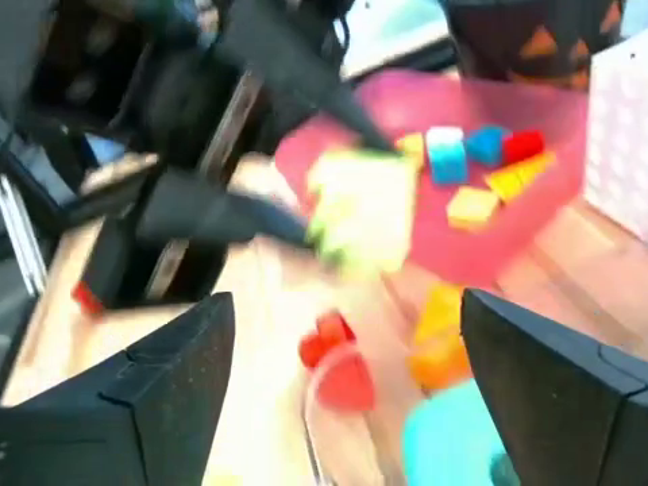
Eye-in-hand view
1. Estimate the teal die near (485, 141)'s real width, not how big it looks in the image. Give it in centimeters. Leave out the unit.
3.5
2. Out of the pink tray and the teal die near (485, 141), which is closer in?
teal die
